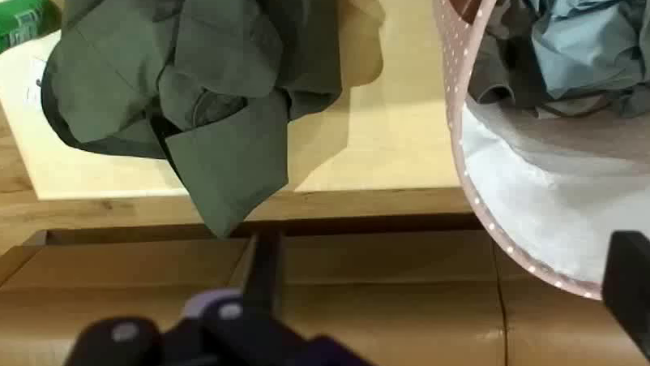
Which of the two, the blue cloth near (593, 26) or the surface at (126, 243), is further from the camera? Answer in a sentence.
Comparing the blue cloth near (593, 26) with the surface at (126, 243), the object at greater depth is the surface at (126, 243).
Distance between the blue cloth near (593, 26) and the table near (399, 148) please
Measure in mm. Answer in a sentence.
The distance separating the blue cloth near (593, 26) and the table near (399, 148) is roughly 356 millimetres.
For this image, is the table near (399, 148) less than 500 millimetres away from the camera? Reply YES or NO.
NO
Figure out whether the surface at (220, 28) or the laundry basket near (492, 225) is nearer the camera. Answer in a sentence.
Of the laundry basket near (492, 225) and the surface at (220, 28), nearest the camera position is the laundry basket near (492, 225).
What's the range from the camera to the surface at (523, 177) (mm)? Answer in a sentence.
The camera sees the surface at (523, 177) at a depth of 574 millimetres.
